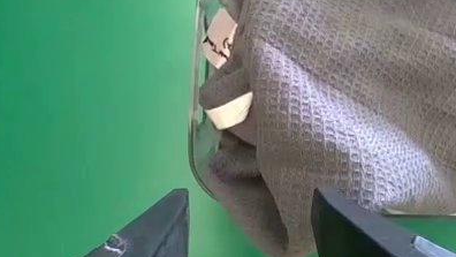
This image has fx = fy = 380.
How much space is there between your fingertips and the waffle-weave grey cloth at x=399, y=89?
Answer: 115 millimetres
